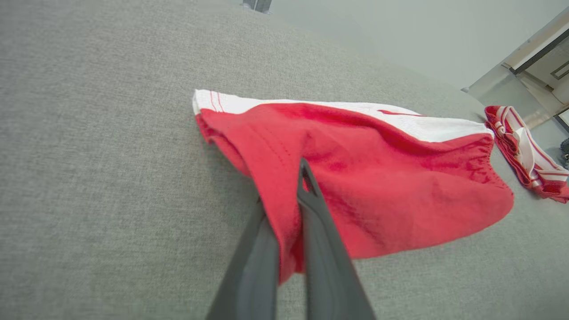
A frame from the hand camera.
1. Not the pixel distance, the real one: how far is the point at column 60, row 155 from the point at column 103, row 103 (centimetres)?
Approx. 4.5cm
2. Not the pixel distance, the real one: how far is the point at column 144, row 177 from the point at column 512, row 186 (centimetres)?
Approx. 47.8cm
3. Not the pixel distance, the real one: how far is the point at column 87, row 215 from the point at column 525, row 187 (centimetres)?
Approx. 55.4cm
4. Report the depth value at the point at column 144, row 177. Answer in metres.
Approx. 0.137m
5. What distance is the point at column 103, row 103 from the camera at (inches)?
Approx. 6.0in
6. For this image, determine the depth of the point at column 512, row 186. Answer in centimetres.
Approx. 31.7cm
